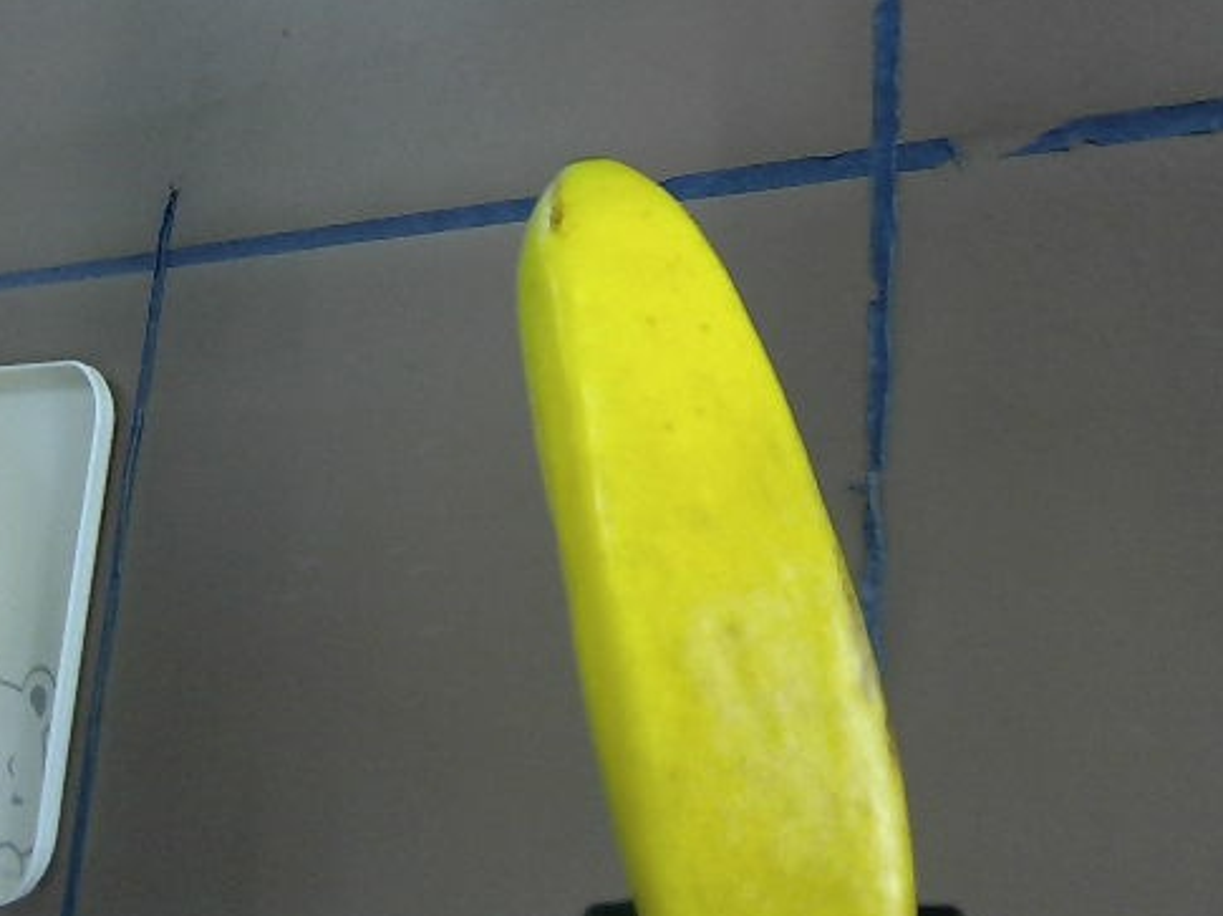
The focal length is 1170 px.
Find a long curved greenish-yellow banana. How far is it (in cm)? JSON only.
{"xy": [730, 675], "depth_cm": 13.0}
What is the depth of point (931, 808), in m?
0.346
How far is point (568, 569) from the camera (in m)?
0.141
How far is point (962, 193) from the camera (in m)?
0.376
